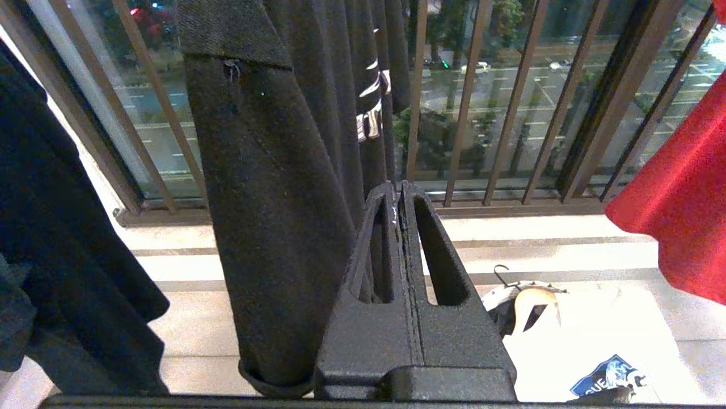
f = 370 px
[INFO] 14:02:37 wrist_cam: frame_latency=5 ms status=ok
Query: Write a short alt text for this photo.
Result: Gripper facing clothes hung by a barred window
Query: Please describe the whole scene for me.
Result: A black two-fingered gripper points toward clothes hanging in front of a window with brown metal bars. Dark garments hang on the left and in the middle, with something red at the right edge, and a white item with blue lettering lies below. Outside the glass are trees, a few vehicles and paved ground with painted lines.
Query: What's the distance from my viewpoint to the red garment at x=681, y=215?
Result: Relative to the camera, the red garment at x=681, y=215 sits at a depth of 0.587 m.
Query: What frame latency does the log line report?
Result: 5 ms
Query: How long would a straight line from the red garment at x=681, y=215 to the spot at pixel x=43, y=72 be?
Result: The 3D distance between the red garment at x=681, y=215 and the spot at pixel x=43, y=72 comes to 1.390 m.
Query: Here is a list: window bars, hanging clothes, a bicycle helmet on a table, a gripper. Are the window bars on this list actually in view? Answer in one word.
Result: Yes
